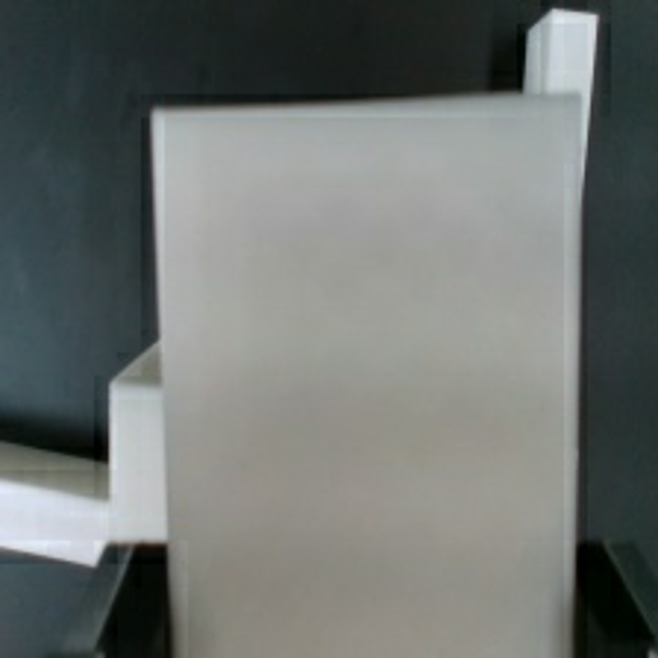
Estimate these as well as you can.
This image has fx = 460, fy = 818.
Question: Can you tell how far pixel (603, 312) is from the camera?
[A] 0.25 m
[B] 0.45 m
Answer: A

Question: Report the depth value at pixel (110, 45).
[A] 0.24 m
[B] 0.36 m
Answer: A

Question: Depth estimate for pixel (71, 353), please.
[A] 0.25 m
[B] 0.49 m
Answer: A

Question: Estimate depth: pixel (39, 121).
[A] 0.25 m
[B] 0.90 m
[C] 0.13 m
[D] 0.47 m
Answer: A

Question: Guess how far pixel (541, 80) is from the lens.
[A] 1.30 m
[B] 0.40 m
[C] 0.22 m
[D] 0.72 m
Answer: C

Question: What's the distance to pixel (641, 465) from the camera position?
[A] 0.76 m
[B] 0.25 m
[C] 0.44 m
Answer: B

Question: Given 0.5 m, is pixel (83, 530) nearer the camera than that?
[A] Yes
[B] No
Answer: A

